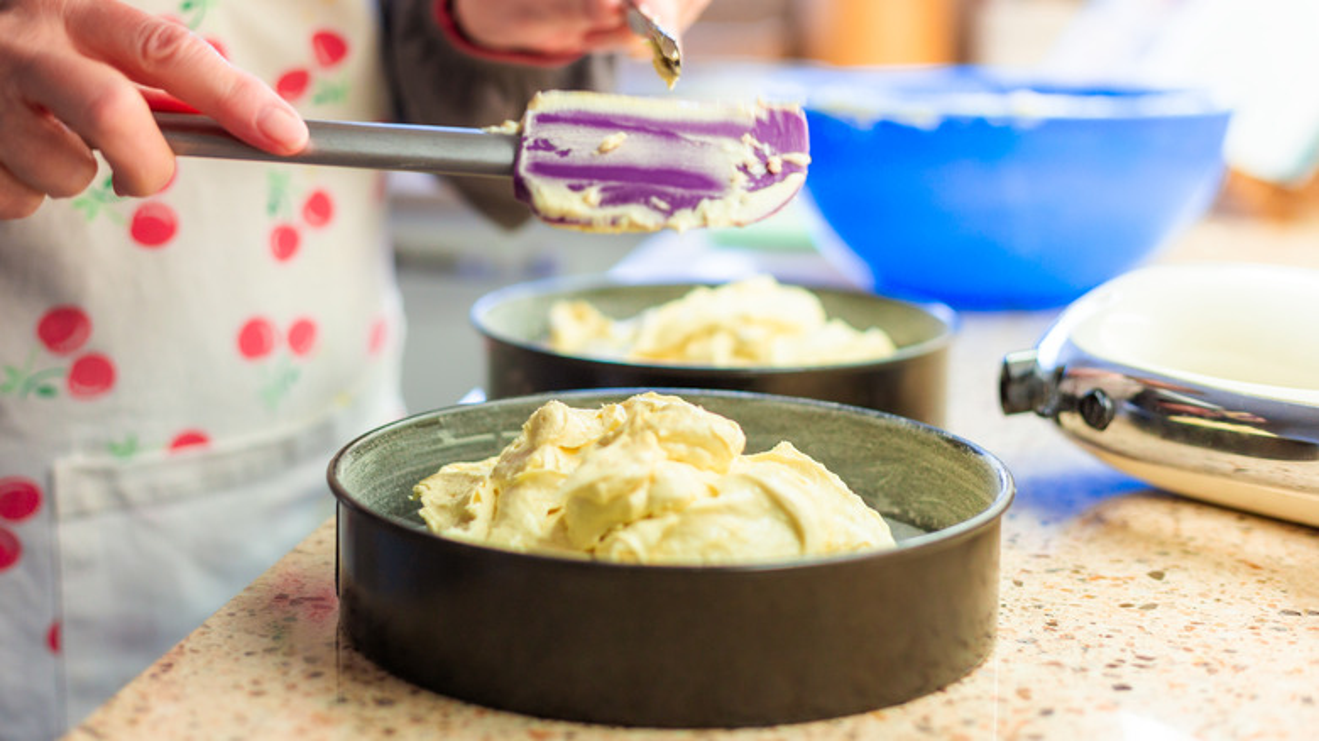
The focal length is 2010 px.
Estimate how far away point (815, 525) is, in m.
0.621
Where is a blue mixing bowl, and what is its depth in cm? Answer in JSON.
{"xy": [1003, 180], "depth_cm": 112.0}
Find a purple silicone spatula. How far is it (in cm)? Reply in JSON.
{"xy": [577, 158], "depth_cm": 69.7}
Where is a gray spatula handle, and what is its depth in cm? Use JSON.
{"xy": [355, 144], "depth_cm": 66.9}
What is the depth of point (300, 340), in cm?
96.4
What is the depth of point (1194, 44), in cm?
148.1
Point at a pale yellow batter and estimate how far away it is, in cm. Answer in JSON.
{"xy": [650, 491], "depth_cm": 61.7}
